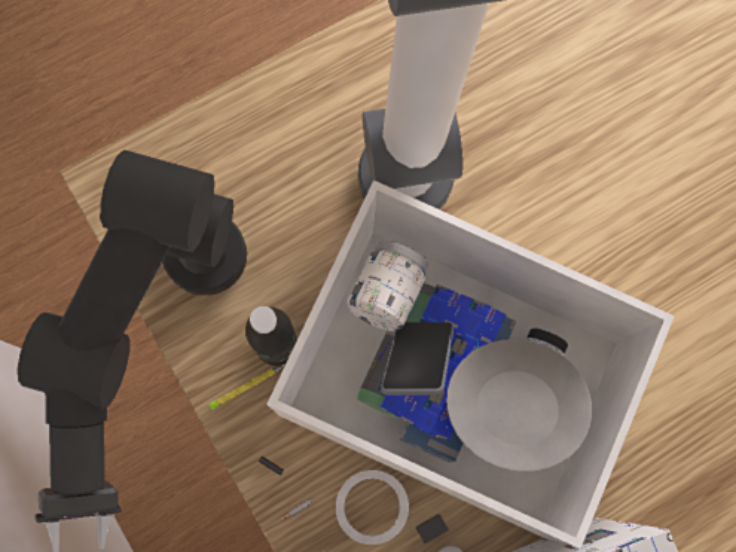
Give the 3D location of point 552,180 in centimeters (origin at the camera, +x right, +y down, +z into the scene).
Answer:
(27.0, -13.9, 144.6)

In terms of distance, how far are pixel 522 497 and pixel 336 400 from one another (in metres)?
0.289

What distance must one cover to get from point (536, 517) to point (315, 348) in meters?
0.381

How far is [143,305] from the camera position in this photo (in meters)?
1.396

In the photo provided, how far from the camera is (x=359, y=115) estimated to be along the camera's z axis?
4.788ft

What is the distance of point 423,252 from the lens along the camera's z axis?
139.6cm

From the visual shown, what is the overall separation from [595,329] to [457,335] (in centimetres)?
23.5

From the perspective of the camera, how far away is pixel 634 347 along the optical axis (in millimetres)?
1276

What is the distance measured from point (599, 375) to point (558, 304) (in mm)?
134

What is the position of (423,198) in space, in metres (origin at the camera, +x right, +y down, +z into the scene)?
(0.078, -0.109, 1.400)

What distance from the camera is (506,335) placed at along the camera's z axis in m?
1.320

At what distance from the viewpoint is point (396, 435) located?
1.364m

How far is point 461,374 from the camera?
4.035 ft

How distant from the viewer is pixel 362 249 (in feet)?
4.473

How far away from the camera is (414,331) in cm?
125.7

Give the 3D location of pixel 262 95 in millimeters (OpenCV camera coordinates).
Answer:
(-155, -264, 1462)
